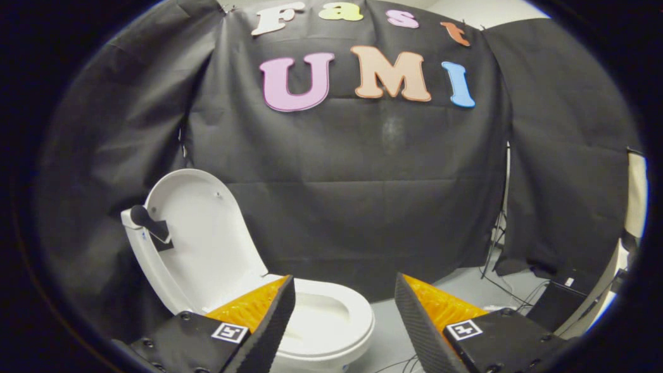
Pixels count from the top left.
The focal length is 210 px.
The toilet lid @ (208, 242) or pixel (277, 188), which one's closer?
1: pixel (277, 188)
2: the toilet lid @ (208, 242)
2
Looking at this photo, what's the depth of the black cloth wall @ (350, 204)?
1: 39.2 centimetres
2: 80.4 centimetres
2
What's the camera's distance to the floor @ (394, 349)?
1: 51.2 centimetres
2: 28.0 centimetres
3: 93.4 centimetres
1
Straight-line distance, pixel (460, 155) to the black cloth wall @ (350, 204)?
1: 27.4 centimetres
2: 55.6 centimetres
2
